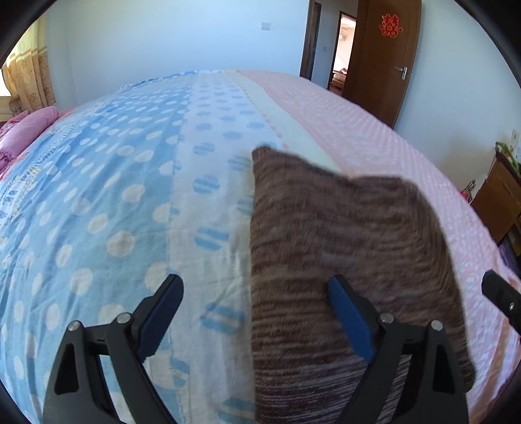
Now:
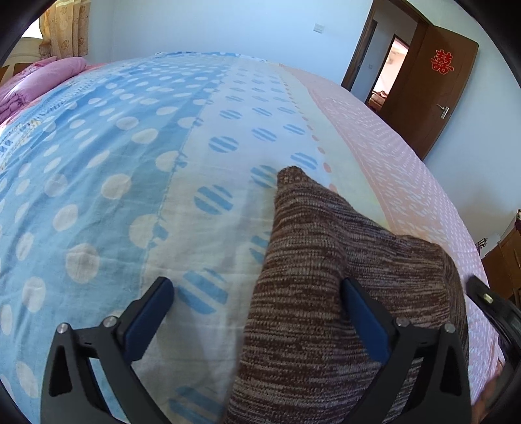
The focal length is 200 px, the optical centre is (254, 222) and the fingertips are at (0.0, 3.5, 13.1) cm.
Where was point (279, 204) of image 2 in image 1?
[257, 169]
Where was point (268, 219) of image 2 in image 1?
[246, 188]
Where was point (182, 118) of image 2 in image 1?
[168, 137]
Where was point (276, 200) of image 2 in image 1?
[254, 167]
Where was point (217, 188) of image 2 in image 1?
[207, 177]
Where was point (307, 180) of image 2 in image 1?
[274, 151]
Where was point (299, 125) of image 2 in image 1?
[259, 121]
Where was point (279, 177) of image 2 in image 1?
[253, 153]
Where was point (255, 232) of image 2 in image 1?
[239, 197]
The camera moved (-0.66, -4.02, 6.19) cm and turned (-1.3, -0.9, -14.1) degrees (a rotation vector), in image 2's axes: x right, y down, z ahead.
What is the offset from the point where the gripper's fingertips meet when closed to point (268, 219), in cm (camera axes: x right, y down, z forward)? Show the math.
Match in image 1: (246, 188)
Lens distortion: small
Without the rotation = (246, 188) rotated by (1.3, 0.9, 14.1) degrees = (258, 183)
Parallax in y = 183 − 219 = -36 px
Pixels from centre = 183 − 222 = -39 px
Depth = (focal length × move down − pixels from centre × move ahead) ÷ parallax = (200 × (-4.02) − (-39) × 6.19) ÷ (-36) = (-804 − (-241.41)) ÷ (-36) = -562.59 ÷ (-36) = 15.6 cm
Right of the camera = (x − centre x) × depth ÷ focal length = (268 − 254) × 15.6 ÷ 200 = 1.1 cm
Down from the camera = (y − centre y) × depth ÷ focal length = (219 − 222) × 15.6 ÷ 200 = -0.2 cm
Offset = (right, down, depth) − fingertips = (1.1, -0.2, 15.6) − (0.0, 3.5, 13.1) = (1.1, -3.7, 2.5) cm
Between the fingers? no
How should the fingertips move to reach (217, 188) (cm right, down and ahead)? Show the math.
Match in image 1: (207, 177)
Lens distortion: too large to triangulate
Depth by eye ≈ 15.4 cm
Right of the camera = (x − centre x) × depth ÷ focal length = (217 − 254) × 15.4 ÷ 200 = -2.8 cm
Down from the camera = (y − centre y) × depth ÷ focal length = (188 − 222) × 15.4 ÷ 200 = -2.6 cm
Offset = (right, down, depth) − fingertips = (-2.8, -2.6, 15.4) − (0.0, 3.5, 13.1) = (-2.8, -6.1, 2.3) cm
Between the fingers? no
